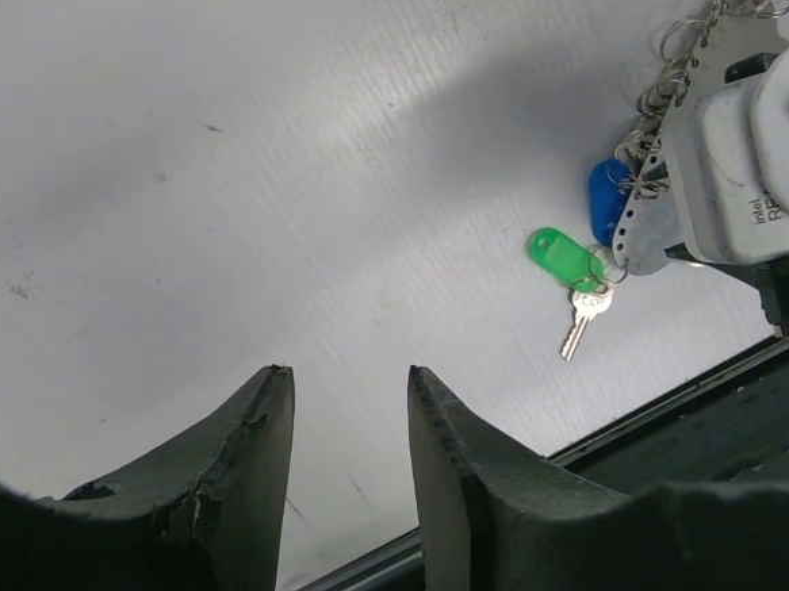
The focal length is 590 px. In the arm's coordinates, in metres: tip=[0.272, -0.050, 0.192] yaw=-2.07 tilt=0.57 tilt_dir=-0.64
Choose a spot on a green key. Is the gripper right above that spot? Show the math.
Green key: pixel (556, 252)
Spot straight below the gripper: (325, 239)
Offset right in the picture ≈ 0.126 m
Offset up in the picture ≈ -0.008 m
Picture right, in the arm's axes = (cos(yaw), sin(yaw)) = (cos(-2.07), sin(-2.07)) = (-0.479, -0.878)
Picture up, in the arm's axes = (-sin(yaw), cos(yaw)) = (0.878, -0.479)
Move = offset right × picture right + offset up × picture up = 0.126 × (-0.479, -0.878) + (-0.008) × (0.878, -0.479) = (-0.067, -0.107) m
Goal = tip + move = (0.272, -0.050) + (-0.067, -0.107) = (0.205, -0.157) m
Length of the move = √((-0.067)² + (-0.107)²) = 0.126 m
Lined up (within 0.02 m)? 0.126 ≥ 0.02, so no
